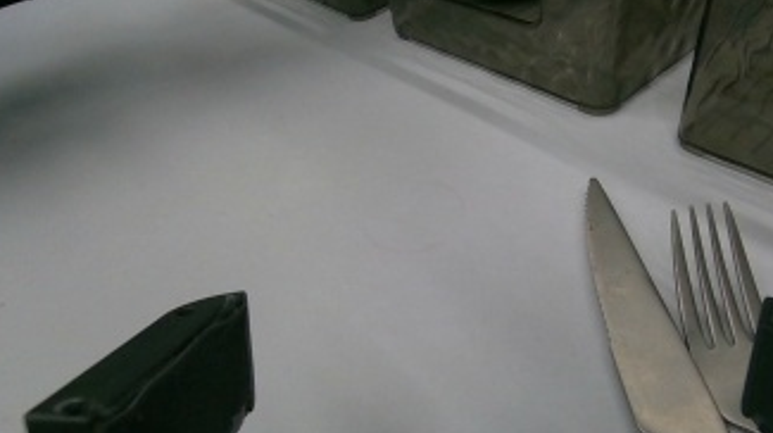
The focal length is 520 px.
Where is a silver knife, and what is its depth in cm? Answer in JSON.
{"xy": [676, 419], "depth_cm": 13.1}
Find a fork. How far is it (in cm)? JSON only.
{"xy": [719, 324], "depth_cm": 14.9}
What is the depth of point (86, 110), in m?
0.294
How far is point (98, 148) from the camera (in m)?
0.265
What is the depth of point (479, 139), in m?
0.223
